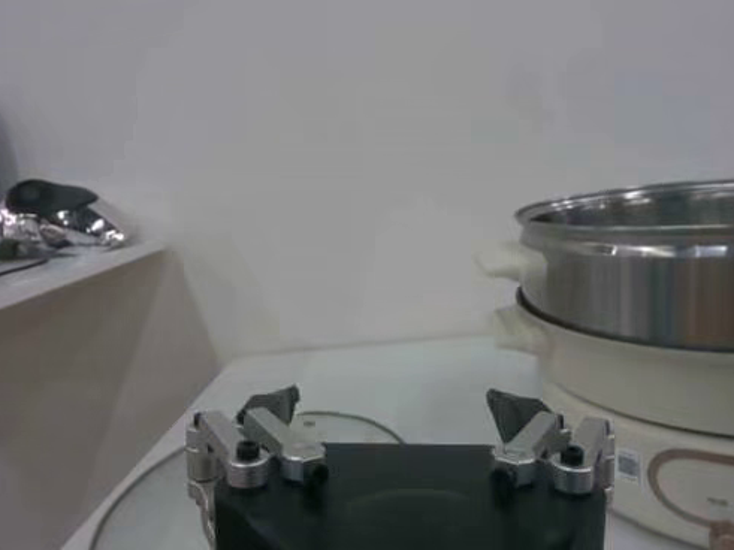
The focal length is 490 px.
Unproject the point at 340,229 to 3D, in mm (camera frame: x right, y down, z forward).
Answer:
(-41, -70, 764)

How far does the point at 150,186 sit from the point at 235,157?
15.3 cm

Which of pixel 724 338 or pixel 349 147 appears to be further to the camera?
pixel 349 147

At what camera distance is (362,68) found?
0.718 m

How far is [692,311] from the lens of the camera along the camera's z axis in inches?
10.78

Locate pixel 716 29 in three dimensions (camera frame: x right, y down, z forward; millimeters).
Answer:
(463, -325, 643)

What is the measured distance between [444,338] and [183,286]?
43.6 cm

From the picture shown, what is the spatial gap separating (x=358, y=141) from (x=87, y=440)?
0.730m

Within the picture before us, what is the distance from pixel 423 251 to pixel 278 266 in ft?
0.758

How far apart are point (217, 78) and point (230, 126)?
0.072 metres

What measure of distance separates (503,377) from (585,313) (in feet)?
0.934

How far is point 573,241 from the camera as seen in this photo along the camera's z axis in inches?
12.77

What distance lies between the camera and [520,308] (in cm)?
38.6

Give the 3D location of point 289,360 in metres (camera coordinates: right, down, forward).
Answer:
(-0.113, 0.125, 0.722)

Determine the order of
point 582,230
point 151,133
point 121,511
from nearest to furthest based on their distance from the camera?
1. point 582,230
2. point 121,511
3. point 151,133

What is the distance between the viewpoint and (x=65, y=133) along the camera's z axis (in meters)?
0.804

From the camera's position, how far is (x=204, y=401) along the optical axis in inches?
25.63

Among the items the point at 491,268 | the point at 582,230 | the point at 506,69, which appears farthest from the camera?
the point at 506,69

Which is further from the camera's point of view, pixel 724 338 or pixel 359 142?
pixel 359 142

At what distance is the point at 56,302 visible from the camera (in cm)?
85.7

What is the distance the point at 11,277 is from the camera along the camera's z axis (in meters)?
0.552

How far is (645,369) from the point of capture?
0.300 metres

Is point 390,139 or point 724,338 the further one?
point 390,139
